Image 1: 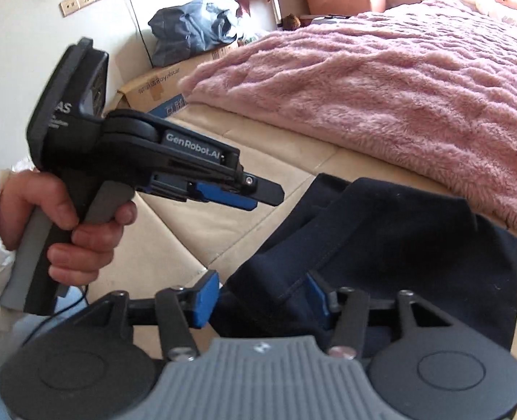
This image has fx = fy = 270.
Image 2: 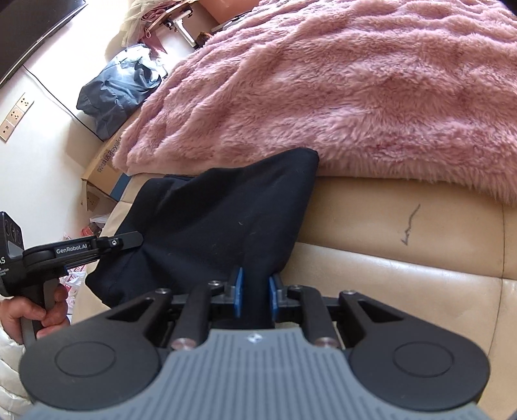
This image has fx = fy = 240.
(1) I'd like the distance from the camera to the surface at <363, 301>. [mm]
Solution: around 81 mm
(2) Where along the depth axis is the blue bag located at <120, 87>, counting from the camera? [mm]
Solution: around 904 mm
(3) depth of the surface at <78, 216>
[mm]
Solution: around 1043 mm
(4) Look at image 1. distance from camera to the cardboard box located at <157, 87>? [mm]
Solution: around 1116 mm
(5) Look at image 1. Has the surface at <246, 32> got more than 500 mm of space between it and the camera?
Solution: yes
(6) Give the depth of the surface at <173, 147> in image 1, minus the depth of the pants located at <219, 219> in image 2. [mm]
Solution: -60 mm
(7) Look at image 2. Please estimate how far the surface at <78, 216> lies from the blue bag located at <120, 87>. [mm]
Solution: around 697 mm
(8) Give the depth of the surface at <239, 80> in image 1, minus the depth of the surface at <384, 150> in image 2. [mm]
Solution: 334 mm
